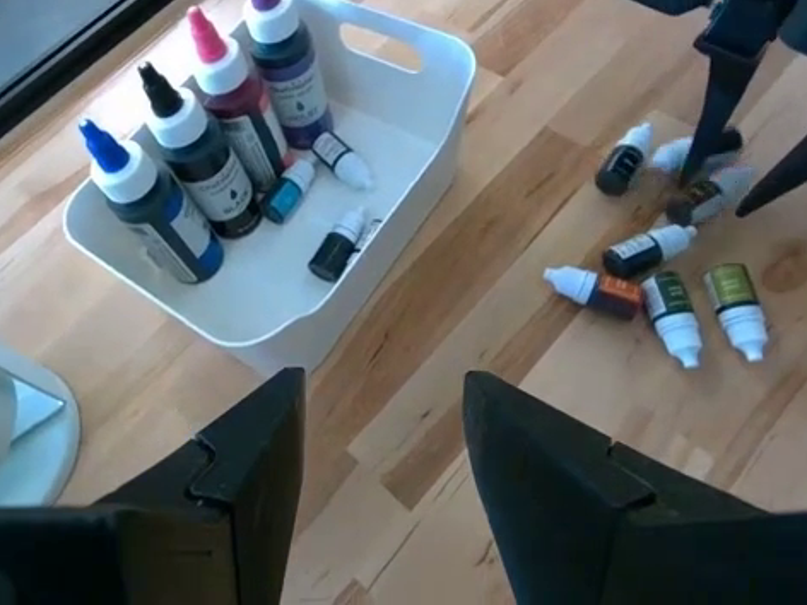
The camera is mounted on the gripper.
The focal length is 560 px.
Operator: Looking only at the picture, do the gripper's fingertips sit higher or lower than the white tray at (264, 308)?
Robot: Lower.
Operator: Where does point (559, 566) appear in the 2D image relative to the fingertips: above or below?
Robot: Below.
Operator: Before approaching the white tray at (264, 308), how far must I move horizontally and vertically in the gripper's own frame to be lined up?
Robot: 5.8cm left, 6.0cm down.
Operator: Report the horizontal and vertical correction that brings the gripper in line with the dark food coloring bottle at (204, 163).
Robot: 8.4cm left, 2.5cm up.
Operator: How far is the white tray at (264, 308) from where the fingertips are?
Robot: 22.7cm.
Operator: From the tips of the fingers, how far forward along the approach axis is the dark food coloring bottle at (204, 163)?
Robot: 20.3cm.
